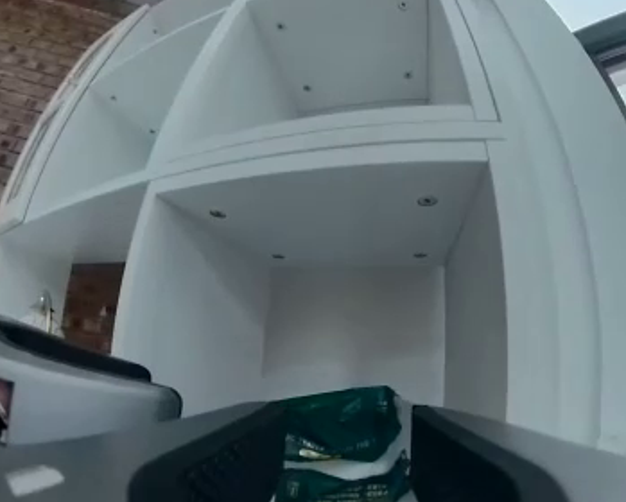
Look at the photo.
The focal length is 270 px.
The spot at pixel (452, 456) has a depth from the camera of 57 mm.
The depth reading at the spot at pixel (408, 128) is 157 mm.
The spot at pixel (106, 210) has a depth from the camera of 299 mm.
